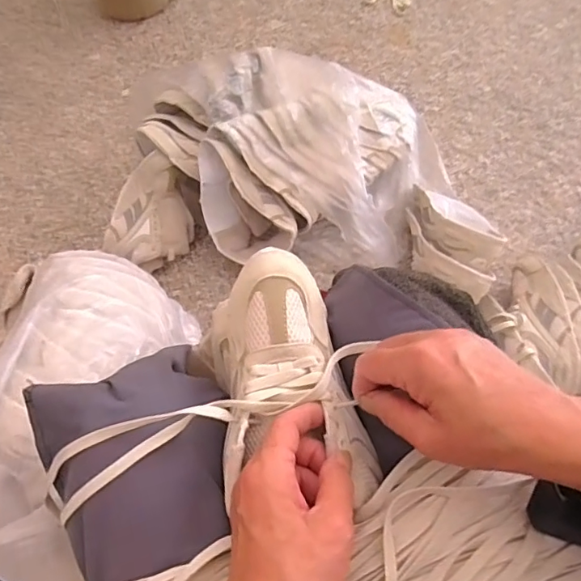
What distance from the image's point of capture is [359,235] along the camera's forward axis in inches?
30.92

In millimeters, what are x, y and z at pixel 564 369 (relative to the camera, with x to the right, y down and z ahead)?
(371, 107, 701)

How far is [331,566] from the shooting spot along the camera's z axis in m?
0.263

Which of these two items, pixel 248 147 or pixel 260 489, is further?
pixel 248 147

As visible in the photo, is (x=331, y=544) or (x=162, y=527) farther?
(x=162, y=527)

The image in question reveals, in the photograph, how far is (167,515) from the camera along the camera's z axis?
330 mm

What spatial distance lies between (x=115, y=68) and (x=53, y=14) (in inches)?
8.88

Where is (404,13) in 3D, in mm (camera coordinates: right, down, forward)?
(251, -612, 1141)

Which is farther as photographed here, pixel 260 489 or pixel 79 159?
pixel 79 159

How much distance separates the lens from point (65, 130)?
1044 mm

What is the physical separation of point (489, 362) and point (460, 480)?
8.1cm

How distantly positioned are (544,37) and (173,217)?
871 millimetres

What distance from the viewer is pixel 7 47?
1131 millimetres

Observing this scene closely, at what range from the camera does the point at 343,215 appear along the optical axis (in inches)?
30.63

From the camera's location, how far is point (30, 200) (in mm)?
986

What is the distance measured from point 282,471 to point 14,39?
48.51 inches

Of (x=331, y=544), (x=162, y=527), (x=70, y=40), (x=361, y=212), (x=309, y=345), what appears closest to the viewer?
(x=331, y=544)

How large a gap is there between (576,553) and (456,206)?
2.224 ft

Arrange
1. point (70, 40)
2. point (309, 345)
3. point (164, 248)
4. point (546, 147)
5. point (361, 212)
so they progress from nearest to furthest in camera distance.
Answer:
point (309, 345)
point (361, 212)
point (164, 248)
point (546, 147)
point (70, 40)

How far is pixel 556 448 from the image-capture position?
0.839 feet

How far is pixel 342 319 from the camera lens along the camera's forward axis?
1.312 ft

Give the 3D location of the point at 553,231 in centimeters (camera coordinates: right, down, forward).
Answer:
(46.3, -10.5, 90.9)

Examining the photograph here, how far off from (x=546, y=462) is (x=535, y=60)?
1.063 m
